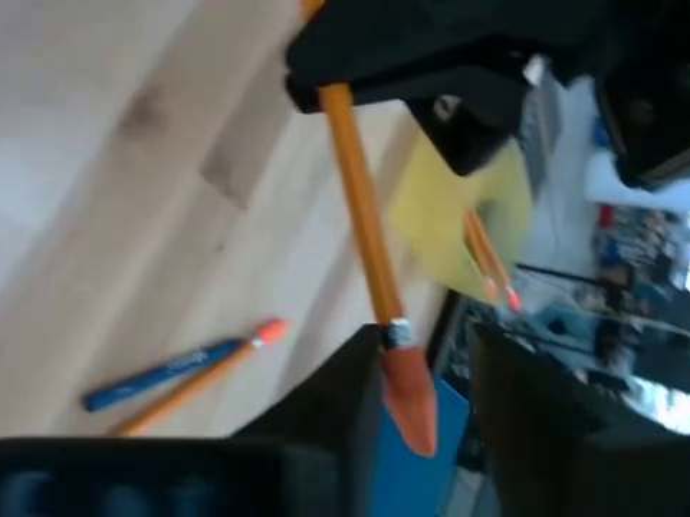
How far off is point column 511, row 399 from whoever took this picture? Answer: around 0.077 metres
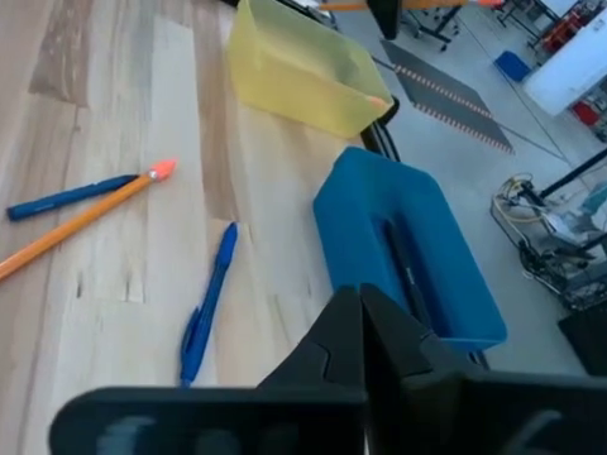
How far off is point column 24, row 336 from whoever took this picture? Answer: around 0.208 metres
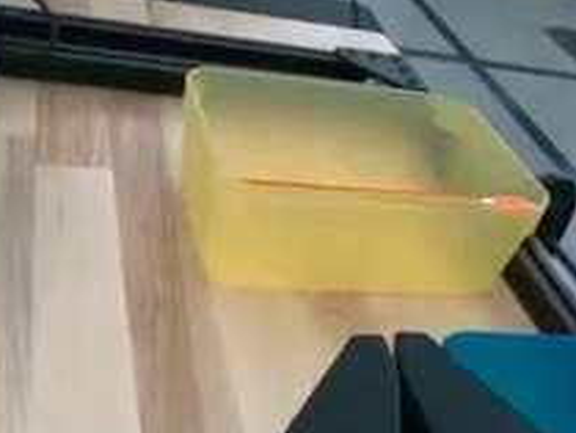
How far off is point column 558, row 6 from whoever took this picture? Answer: around 4.208 metres
